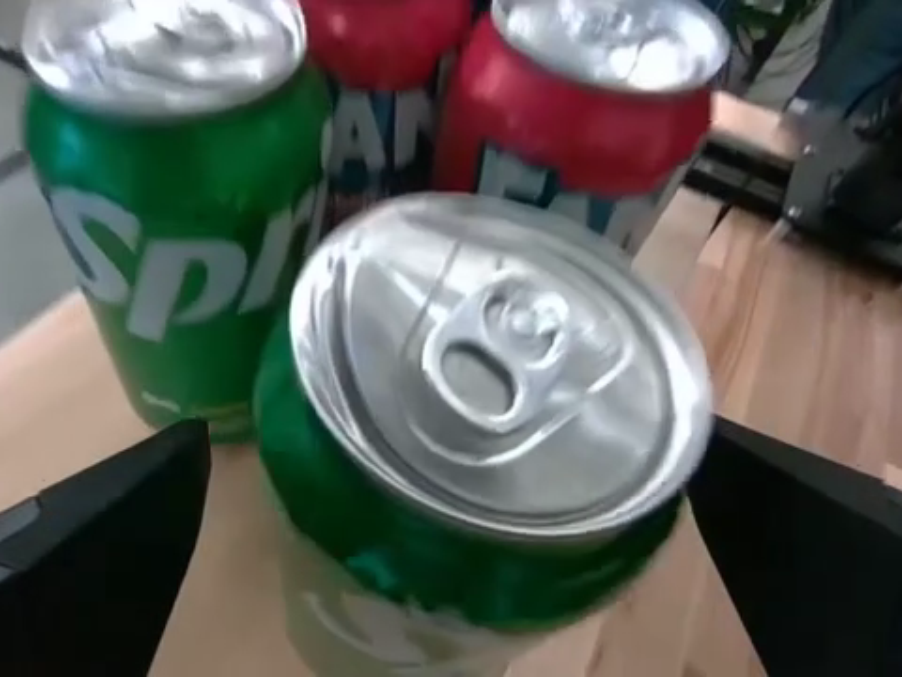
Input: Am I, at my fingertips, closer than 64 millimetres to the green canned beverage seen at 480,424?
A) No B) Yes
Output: B) Yes
